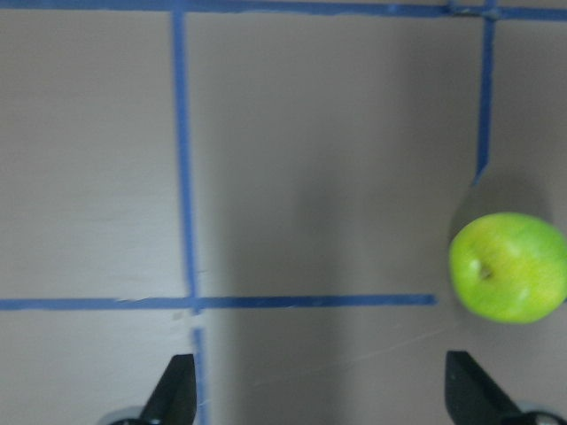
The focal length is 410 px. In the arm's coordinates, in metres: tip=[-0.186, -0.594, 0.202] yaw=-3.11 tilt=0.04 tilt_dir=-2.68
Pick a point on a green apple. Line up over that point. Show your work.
Green apple: at (507, 256)
Going straight down, the gripper lands at: (293, 253)
Offset right in the image ≈ 0.172 m
Offset up in the image ≈ 0.002 m
Image right, in the arm's axes = (cos(yaw), sin(yaw)) = (cos(-3.11), sin(-3.11)) = (-1.000, -0.032)
Image up, in the arm's axes = (-sin(yaw), cos(yaw)) = (0.032, -1.000)
Move = offset right × image right + offset up × image up = 0.172 × (-1.000, -0.032) + 0.002 × (0.032, -1.000) = (-0.172, -0.008) m
New position = tip + move = (-0.186, -0.594) + (-0.172, -0.008) = (-0.358, -0.602) m
Length of the move = √((-0.172)² + (-0.008)²) = 0.172 m
Lined up already (within 0.02 m)? 0.172 ≥ 0.02, so no
